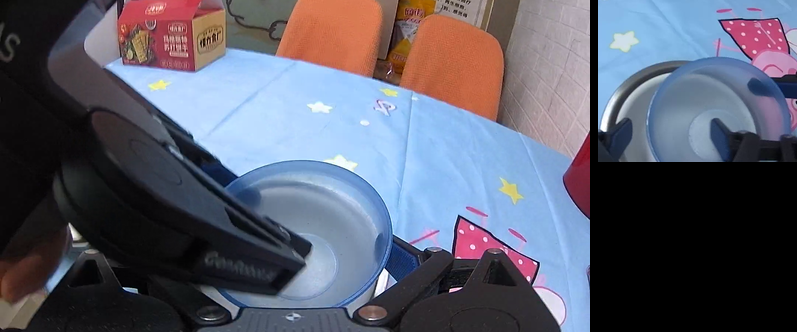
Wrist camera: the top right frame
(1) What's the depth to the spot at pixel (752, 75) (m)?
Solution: 0.141
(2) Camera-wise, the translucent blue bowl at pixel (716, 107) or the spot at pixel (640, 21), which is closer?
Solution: translucent blue bowl at pixel (716, 107)
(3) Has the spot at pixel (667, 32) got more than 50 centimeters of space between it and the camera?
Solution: No
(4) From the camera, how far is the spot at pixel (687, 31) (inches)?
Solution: 11.1
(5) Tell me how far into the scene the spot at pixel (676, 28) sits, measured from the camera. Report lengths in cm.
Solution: 28.2
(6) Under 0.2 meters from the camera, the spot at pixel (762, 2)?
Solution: No
